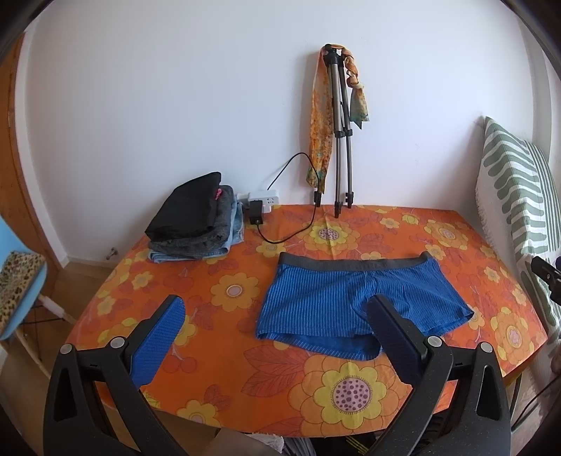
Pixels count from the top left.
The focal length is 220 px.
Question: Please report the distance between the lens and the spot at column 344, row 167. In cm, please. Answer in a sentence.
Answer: Seen from the camera, the spot at column 344, row 167 lies at a depth of 63.1 cm.

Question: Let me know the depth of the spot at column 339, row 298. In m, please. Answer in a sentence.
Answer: In this image, the depth of the spot at column 339, row 298 is roughly 0.364 m.

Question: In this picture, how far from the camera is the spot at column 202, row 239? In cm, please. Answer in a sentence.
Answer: Looking through the camera, the spot at column 202, row 239 is about 47.6 cm away.

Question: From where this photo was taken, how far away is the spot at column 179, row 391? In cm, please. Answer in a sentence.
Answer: Seen from the camera, the spot at column 179, row 391 lies at a depth of 23.1 cm.

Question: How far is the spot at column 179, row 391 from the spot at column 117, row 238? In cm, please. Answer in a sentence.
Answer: The 3D distance between the spot at column 179, row 391 and the spot at column 117, row 238 comes to 99.1 cm.

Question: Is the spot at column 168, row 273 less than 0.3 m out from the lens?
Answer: Nope

